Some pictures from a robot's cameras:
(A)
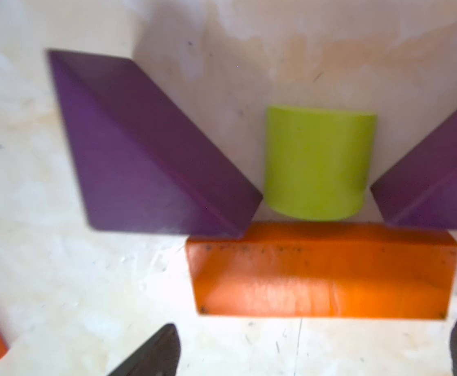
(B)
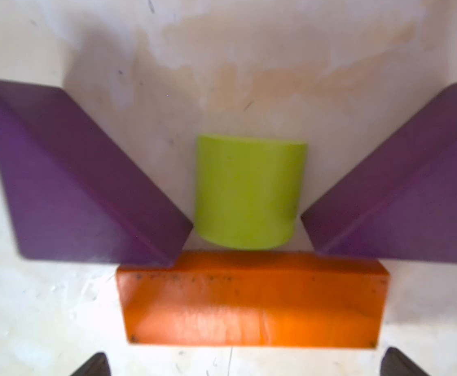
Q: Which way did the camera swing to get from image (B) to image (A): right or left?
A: Left.
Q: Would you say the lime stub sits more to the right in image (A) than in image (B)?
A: Yes.
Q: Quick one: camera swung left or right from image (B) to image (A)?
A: Left.
